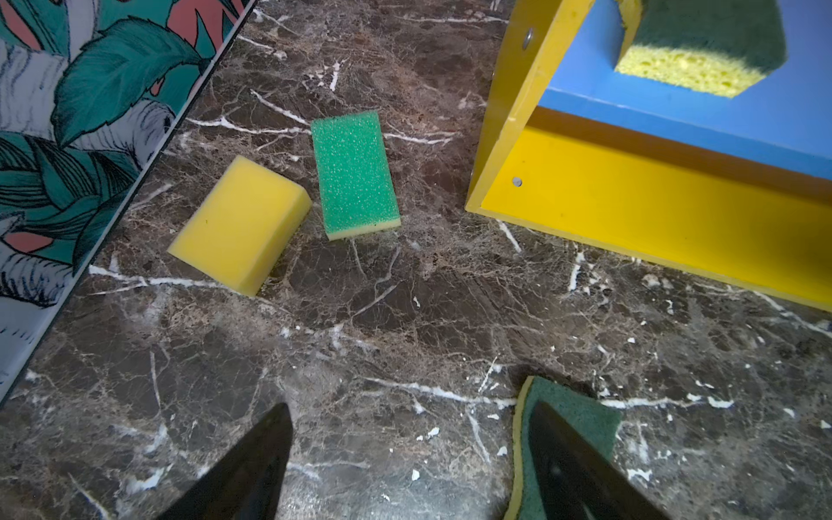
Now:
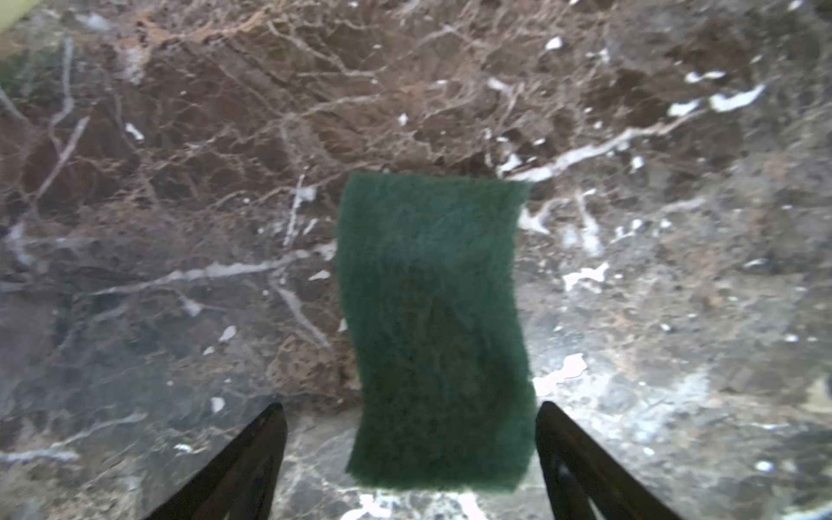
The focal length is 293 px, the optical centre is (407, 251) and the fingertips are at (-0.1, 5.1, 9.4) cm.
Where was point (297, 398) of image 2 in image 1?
[463, 490]
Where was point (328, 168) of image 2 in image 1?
[510, 359]
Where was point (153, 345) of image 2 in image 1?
[389, 422]
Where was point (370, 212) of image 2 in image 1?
[544, 399]
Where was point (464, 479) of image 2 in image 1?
out of view
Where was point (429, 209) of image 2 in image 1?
[573, 408]
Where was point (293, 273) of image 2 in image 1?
[479, 409]
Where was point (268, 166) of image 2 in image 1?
[480, 345]
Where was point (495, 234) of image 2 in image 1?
[604, 435]
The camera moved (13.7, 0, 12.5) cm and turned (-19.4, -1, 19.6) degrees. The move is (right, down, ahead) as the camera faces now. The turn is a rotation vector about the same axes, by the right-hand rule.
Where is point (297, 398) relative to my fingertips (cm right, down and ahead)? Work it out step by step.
Same point in image 1: (463, 490)
Lens distortion: small
Without the rotation = (463, 490) rotated by (19.4, 1, -19.6) degrees = (508, 333)
Disparity in x = 508 - 297 = 211 px
Pixels from centre = 508 - 407 = 101 px
Depth = (focal length · move right - pixels from centre · move ahead) / disparity = (293 · 13.7 - 101 · 12.5) / 211 = (4014.1 - 1262.5) / 211 = 2751.6 / 211 = 13.0 cm
Right of the camera ≈ -4.9 cm
Down from the camera ≈ 6.1 cm
Offset = (right, down, depth) - fingertips = (-4.9, 6.1, 13.0) - (-0.1, 5.1, 9.4) = (-4.8, 1.0, 3.6) cm
Is that point where the fingertips would close? no
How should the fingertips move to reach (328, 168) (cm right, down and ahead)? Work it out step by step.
Same point in image 1: (510, 359)
Lens distortion: small
Without the rotation = (510, 359) rotated by (19.4, 1, -19.6) degrees = (524, 218)
Disparity in x = 524 - 328 = 196 px
Pixels from centre = 524 - 407 = 117 px
Depth = (focal length · move right - pixels from centre · move ahead) / disparity = (293 · 13.7 - 117 · 12.5) / 196 = (4014.1 - 1462.5) / 196 = 2551.6 / 196 = 13.0 cm
Right of the camera ≈ -3.5 cm
Down from the camera ≈ -3.4 cm
Offset = (right, down, depth) - fingertips = (-3.5, -3.4, 13.0) - (-0.1, 5.1, 9.4) = (-3.4, -8.5, 3.6) cm
Is that point where the fingertips would close? no
